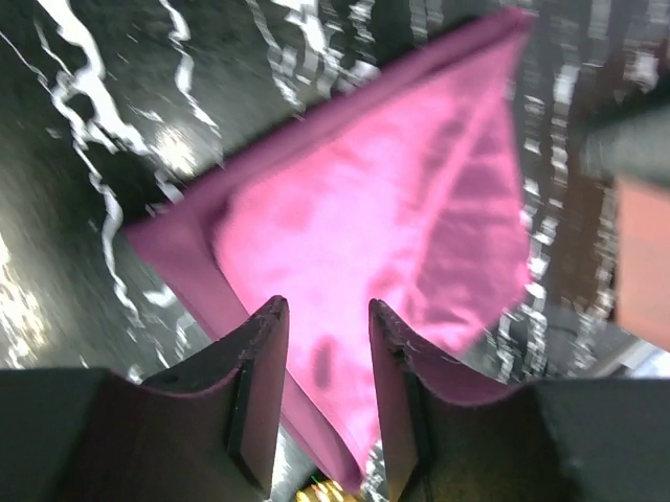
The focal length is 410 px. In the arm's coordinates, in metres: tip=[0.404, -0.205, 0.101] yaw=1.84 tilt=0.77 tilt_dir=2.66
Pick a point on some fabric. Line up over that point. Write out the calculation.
Fabric: pixel (384, 196)
Going straight down, the gripper lands at: (250, 251)
Offset right in the image ≈ 0.086 m
Offset up in the image ≈ 0.021 m
Image right, in the arm's axes = (cos(yaw), sin(yaw)) = (cos(1.84), sin(1.84)) = (-0.266, 0.964)
Image up, in the arm's axes = (-sin(yaw), cos(yaw)) = (-0.964, -0.266)
Move = offset right × image right + offset up × image up = 0.086 × (-0.266, 0.964) + 0.021 × (-0.964, -0.266) = (-0.043, 0.077) m
Target = tip + move = (0.404, -0.205) + (-0.043, 0.077) = (0.361, -0.128) m
Length of the move = √((-0.043)² + 0.077²) = 0.088 m
Lined up to begin with (within 0.02 m)? 0.088 ≥ 0.02, so no
